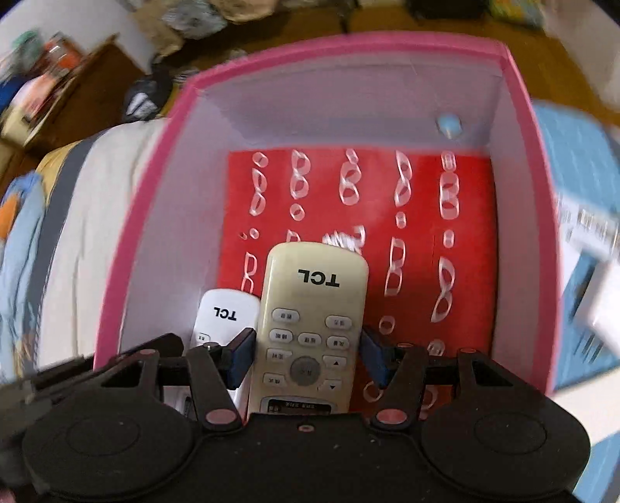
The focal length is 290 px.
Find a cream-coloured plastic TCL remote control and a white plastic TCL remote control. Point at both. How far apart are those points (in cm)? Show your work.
Cream-coloured plastic TCL remote control: at (310, 329), depth ≈ 12.5 cm
White plastic TCL remote control: at (223, 316), depth ≈ 20.1 cm
Difference in the image plane ≈ 6.2 cm
Depth difference = 20.1 − 12.5 = 7.6 cm
Distance = √(difference in the image plane² + depth difference²) = √(6.2² + 7.6²) = 9.8 cm
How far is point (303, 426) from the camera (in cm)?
5.6
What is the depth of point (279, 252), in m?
0.13
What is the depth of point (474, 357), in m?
0.08
